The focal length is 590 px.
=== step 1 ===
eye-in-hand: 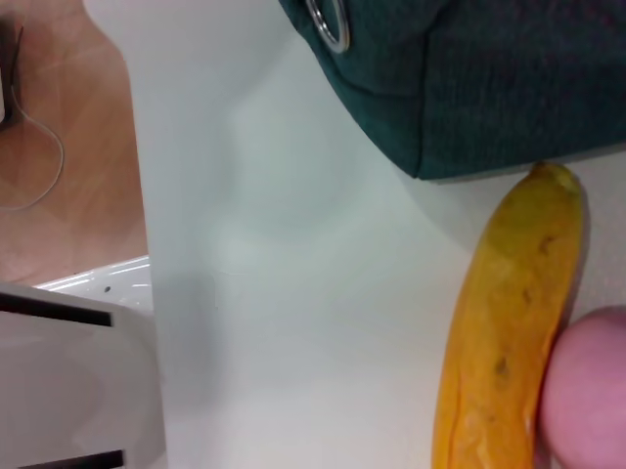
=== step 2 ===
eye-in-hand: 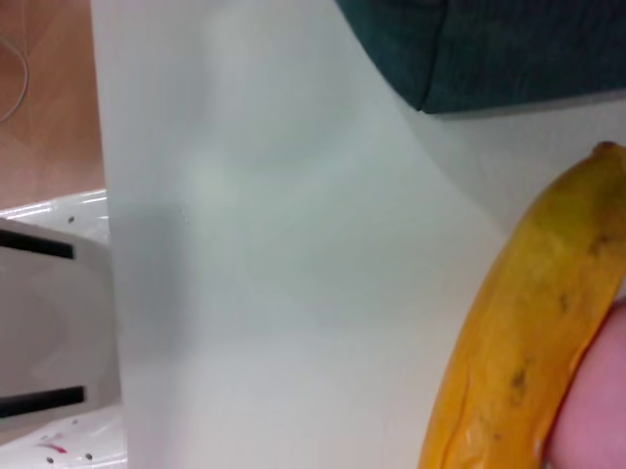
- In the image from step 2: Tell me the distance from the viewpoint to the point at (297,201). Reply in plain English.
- Estimated at 23.5 centimetres.
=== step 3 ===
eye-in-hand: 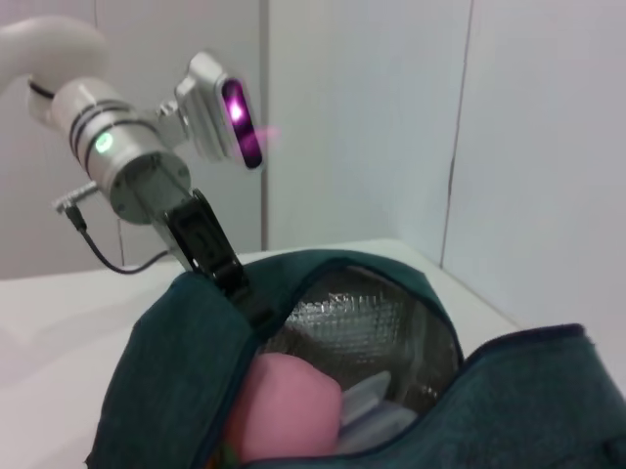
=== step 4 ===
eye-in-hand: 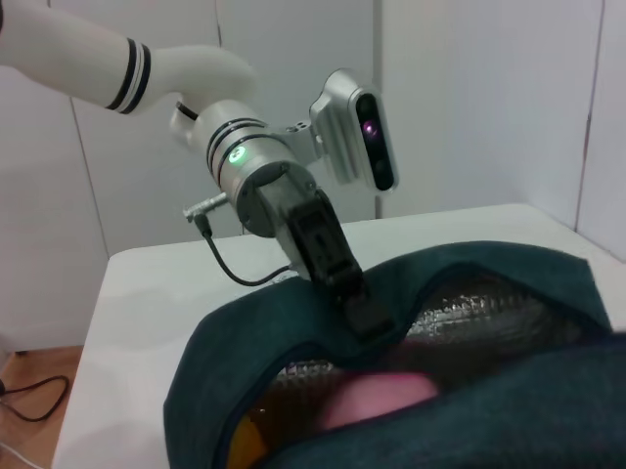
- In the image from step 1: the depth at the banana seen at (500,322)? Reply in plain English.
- About 21.7 centimetres.
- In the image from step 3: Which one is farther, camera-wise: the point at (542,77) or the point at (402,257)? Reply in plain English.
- It would be the point at (402,257).
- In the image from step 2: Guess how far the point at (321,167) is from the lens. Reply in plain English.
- Looks like 23.5 centimetres.
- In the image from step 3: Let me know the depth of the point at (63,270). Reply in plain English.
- Around 154.6 centimetres.
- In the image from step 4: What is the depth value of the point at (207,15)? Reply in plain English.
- 136.8 centimetres from the camera.
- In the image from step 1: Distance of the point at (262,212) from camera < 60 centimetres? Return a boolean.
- True
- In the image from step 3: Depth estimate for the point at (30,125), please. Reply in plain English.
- About 138.3 centimetres.
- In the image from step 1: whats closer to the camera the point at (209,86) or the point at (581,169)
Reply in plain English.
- It looks like the point at (581,169) is nearer.
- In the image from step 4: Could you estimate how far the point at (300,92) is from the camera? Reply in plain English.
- It's roughly 145.2 centimetres from the lens.
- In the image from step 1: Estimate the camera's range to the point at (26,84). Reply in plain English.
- Looks like 142.6 centimetres.
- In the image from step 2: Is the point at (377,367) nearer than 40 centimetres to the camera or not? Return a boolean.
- True
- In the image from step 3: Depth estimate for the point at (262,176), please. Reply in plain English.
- About 151.2 centimetres from the camera.
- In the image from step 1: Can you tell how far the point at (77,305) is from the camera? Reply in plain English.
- The camera is 72.2 centimetres from the point at (77,305).
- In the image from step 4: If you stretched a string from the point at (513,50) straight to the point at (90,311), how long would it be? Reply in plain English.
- Close to 136.8 centimetres.
